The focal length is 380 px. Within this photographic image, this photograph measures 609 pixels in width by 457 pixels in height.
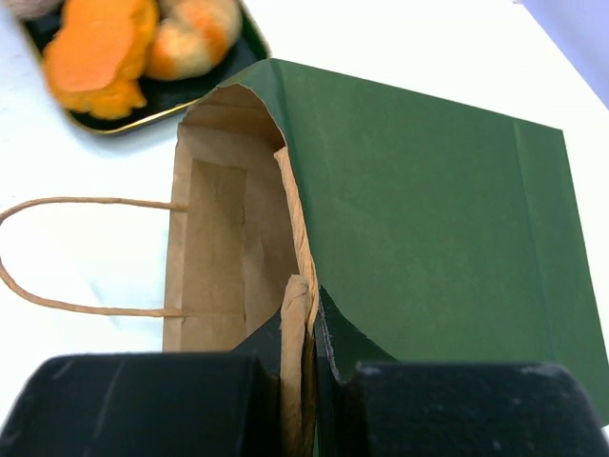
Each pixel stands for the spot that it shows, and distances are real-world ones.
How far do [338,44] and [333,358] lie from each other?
14.93 inches

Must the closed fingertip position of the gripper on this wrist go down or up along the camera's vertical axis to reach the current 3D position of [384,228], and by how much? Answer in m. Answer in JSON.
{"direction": "up", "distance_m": 0.021}

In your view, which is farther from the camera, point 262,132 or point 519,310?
point 262,132

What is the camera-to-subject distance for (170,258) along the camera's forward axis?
250 millimetres

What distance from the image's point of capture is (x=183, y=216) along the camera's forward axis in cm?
25.8

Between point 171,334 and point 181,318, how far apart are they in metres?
0.011

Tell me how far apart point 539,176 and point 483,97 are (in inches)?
7.86

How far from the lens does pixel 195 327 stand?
241 mm

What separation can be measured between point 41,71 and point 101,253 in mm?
166

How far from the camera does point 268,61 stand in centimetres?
17.4

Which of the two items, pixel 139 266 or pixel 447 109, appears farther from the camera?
pixel 139 266

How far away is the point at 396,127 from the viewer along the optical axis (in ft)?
0.651

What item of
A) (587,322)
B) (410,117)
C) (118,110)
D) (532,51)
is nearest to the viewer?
(410,117)

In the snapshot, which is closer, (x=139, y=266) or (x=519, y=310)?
(x=519, y=310)

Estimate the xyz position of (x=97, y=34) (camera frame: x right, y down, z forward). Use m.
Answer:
(-0.157, -0.146, 0.271)

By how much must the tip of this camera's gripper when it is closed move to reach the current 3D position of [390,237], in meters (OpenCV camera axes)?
(0.039, -0.016, 0.032)

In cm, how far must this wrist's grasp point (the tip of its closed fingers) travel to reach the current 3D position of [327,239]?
2.1

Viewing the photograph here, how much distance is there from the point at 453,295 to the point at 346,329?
11.9 cm

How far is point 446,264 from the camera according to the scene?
19.8cm

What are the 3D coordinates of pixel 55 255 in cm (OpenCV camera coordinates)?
(-19.7, 1.6, 28.3)

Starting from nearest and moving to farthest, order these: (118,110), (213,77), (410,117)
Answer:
(410,117), (118,110), (213,77)

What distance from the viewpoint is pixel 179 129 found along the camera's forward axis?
25.2 cm

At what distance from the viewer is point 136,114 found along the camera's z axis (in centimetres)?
31.3

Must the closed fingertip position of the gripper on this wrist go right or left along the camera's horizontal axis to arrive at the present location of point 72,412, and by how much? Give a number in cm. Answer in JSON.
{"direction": "left", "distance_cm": 1.8}

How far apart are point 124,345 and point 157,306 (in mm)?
36

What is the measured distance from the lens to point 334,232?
16.4 cm

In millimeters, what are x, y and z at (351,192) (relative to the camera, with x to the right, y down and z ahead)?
(18, -19, 175)
